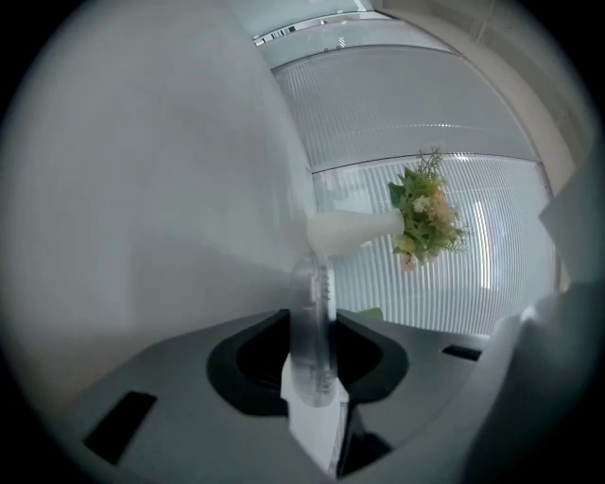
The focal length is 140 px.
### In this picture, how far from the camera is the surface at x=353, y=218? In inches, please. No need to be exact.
11 in.

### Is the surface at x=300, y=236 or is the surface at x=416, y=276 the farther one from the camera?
The surface at x=416, y=276.

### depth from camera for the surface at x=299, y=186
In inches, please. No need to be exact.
13 in.

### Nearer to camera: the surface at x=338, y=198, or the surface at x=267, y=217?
The surface at x=267, y=217.

